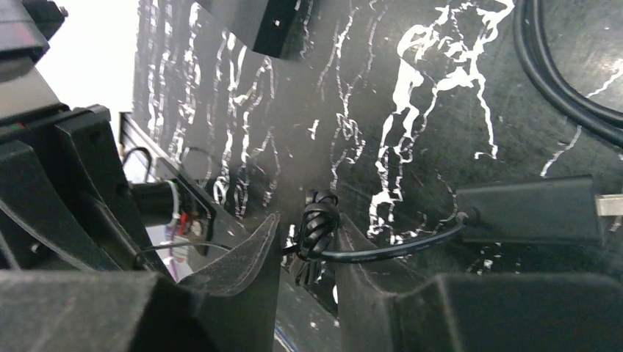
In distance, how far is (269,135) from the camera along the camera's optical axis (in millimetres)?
300

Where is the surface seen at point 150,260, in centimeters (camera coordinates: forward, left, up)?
(18.3, 9.3, -4.7)

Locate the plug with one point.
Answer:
[529, 213]

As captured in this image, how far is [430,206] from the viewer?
0.622ft

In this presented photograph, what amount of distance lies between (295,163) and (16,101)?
18.0 centimetres

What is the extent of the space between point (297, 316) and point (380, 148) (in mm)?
177

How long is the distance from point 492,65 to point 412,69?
0.148 feet

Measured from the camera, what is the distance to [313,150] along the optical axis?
258 millimetres

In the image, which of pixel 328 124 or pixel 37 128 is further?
pixel 328 124

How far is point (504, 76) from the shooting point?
15.7 cm

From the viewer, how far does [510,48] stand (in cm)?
15.4

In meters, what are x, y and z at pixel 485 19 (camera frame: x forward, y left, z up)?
(0.161, -0.089, 0.082)

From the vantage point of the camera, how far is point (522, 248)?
156 mm

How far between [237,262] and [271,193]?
0.710 feet

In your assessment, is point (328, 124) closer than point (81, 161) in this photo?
No

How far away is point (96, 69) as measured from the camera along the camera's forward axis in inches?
23.18

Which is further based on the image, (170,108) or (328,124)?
(170,108)

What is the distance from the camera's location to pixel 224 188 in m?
0.369
